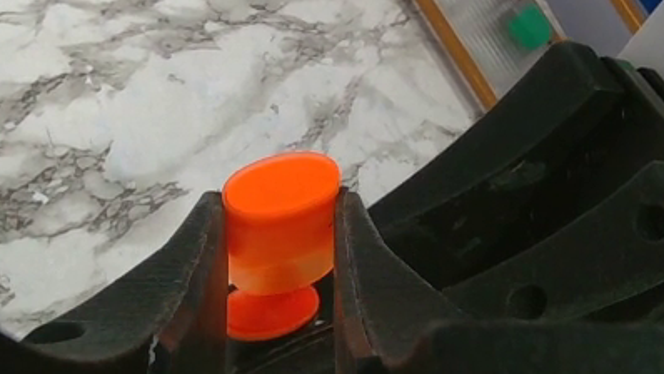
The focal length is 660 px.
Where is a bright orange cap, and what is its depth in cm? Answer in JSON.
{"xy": [277, 199], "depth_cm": 13.6}
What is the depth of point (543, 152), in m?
0.17
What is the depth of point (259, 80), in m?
0.50
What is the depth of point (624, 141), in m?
0.16
